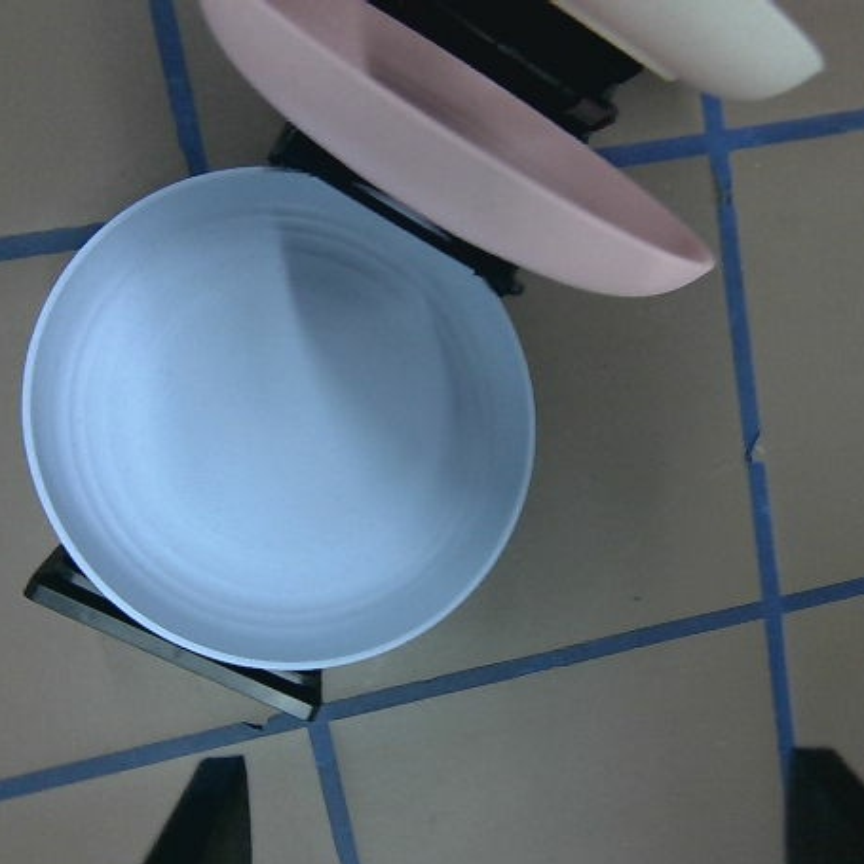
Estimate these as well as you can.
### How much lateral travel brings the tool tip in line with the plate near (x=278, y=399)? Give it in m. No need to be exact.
0.08 m to the left

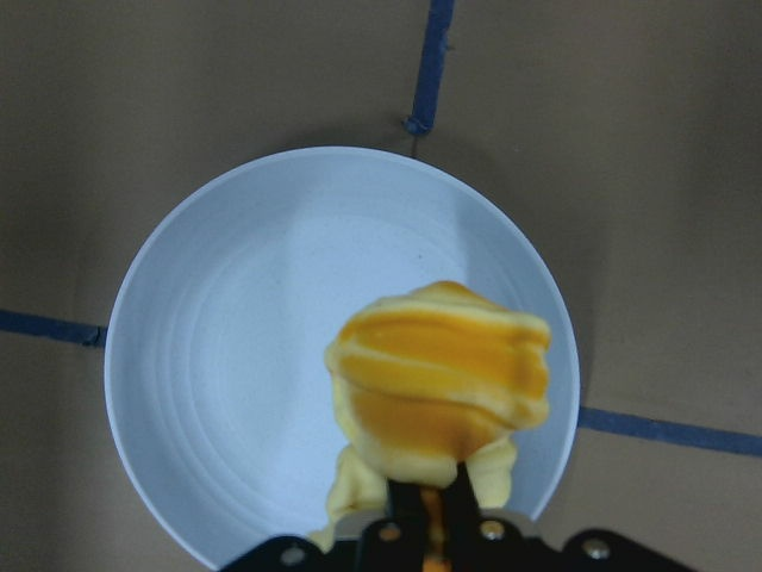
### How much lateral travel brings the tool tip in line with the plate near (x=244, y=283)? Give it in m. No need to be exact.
0.08 m to the left

